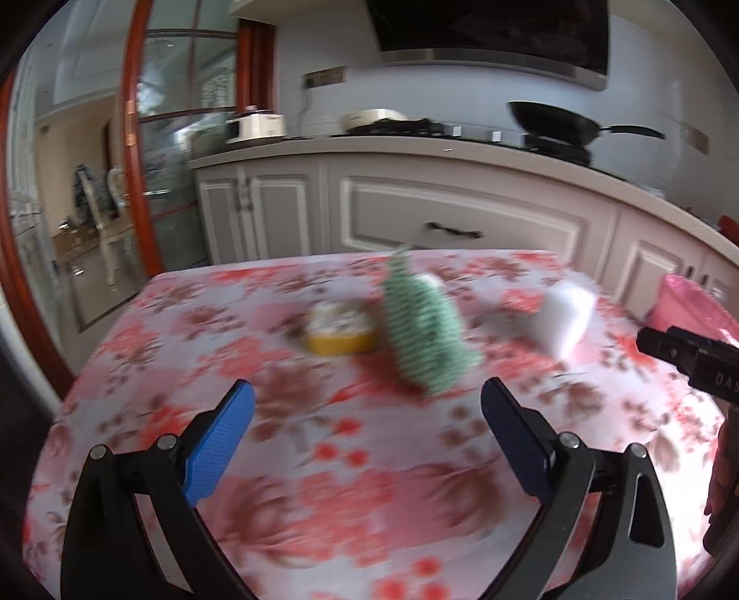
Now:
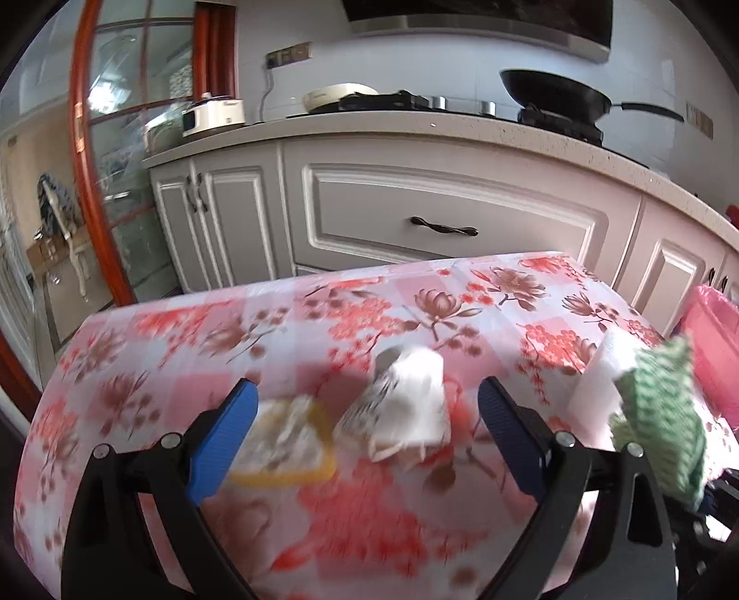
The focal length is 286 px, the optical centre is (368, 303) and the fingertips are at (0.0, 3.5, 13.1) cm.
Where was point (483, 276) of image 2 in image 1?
[480, 260]
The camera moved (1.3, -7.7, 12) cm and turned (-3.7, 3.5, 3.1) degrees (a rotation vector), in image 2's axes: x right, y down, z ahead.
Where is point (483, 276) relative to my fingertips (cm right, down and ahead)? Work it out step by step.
Same point in image 1: (480, 260)
Lens distortion: too large to triangulate
Depth by eye: about 34.0 cm
Right of the camera: about 14.6 cm
Down from the camera: about -3.4 cm
From the fingertips = (right, down, depth) - fingertips = (14.6, -3.4, 34.0) - (0.0, 3.5, 13.1) = (14.6, -6.9, 20.9) cm
Would closing now pinch that exact spot? no
